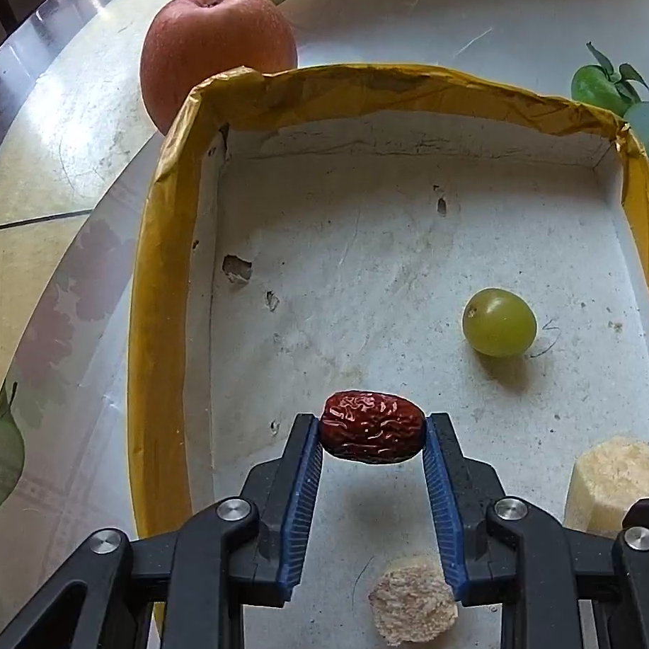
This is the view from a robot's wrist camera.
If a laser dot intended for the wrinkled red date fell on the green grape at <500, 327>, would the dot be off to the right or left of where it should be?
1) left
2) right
2) right
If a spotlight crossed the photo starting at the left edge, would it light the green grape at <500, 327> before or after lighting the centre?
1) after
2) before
1) after
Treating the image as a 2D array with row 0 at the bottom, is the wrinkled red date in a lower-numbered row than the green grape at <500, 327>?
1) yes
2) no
1) yes
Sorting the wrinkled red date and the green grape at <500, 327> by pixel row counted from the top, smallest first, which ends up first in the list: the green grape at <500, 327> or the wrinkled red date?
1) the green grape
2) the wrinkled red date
1) the green grape
